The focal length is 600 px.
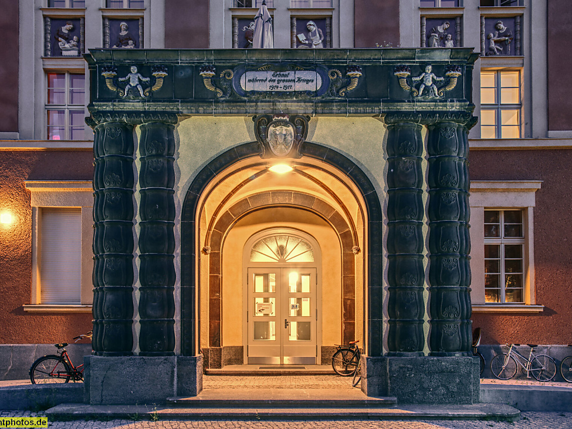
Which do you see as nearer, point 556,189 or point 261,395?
point 261,395

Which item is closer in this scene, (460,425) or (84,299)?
(460,425)

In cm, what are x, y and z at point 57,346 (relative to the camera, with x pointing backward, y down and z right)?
(-1128, 248, -428)

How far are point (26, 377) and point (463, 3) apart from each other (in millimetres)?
11877

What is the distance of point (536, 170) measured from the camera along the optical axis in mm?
12392

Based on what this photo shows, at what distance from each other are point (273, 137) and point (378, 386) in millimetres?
4470

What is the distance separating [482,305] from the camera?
12276 mm

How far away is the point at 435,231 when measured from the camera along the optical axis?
1005 centimetres

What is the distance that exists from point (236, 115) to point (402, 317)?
4.38 m

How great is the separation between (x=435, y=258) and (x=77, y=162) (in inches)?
293

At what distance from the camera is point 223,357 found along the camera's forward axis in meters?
13.5

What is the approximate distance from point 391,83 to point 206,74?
123 inches

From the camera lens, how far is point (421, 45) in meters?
12.7

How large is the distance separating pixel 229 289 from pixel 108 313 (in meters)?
4.43

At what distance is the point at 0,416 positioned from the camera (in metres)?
9.24

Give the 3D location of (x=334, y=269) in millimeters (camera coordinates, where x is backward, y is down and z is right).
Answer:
(-14078, 1273, 1136)

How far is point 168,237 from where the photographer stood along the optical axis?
1005 cm

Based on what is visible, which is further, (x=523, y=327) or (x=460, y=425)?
(x=523, y=327)

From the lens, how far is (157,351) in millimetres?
9815

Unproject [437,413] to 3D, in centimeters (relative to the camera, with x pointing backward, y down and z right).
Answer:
(-914, 301, 230)

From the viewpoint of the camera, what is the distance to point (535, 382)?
1149cm
